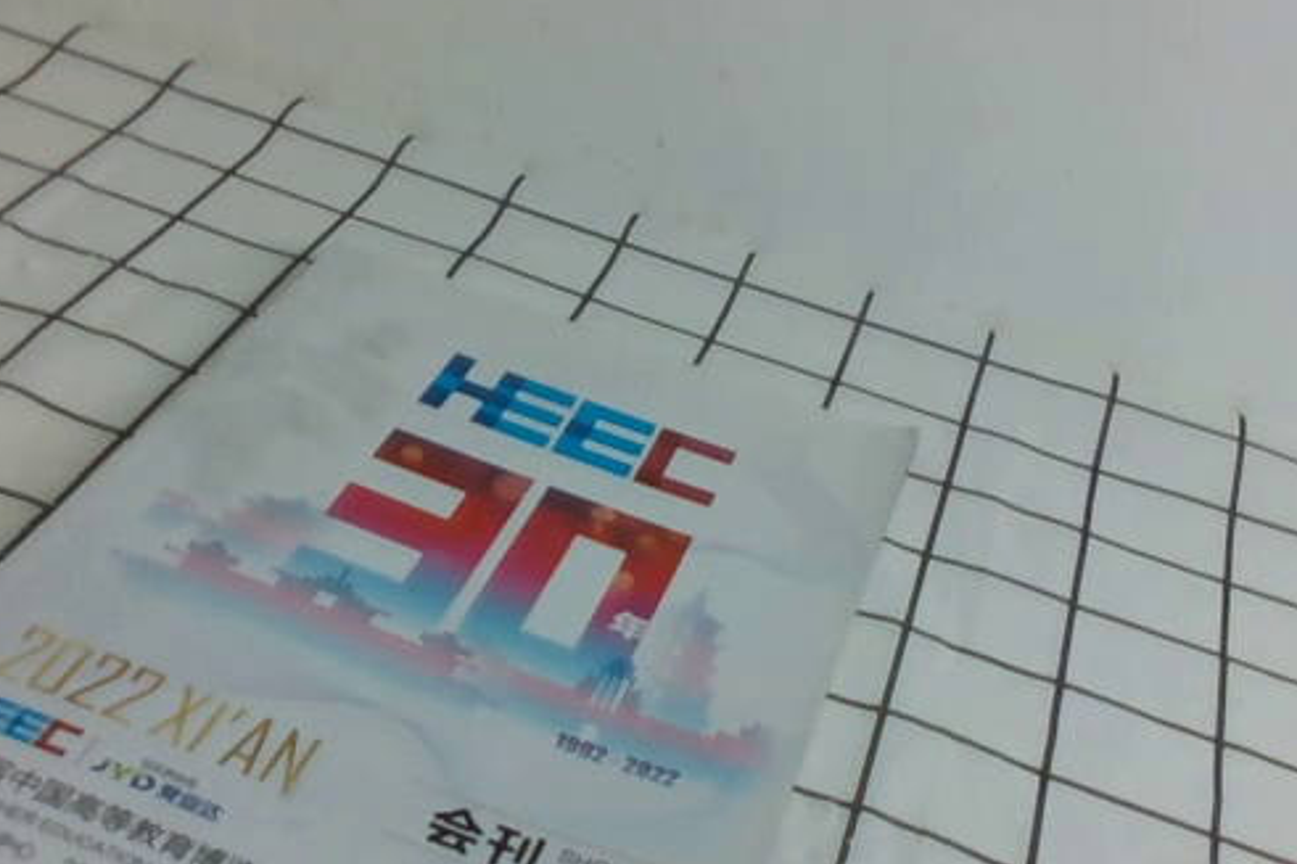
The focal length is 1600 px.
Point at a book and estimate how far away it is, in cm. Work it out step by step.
Position in the image: (365, 738)
Opposite edges: (19, 549), (775, 827)
Span in pixels = sqrt((775 - 19)^2 + (827 - 549)^2) = 805 px
Real span ≈ 21.6 cm
Distance from the camera = focal length * real span / span in pixels = 1600 * 21.6 / 805 = 42.9 cm
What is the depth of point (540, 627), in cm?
44.6
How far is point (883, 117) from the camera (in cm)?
58.4
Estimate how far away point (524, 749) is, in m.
0.41
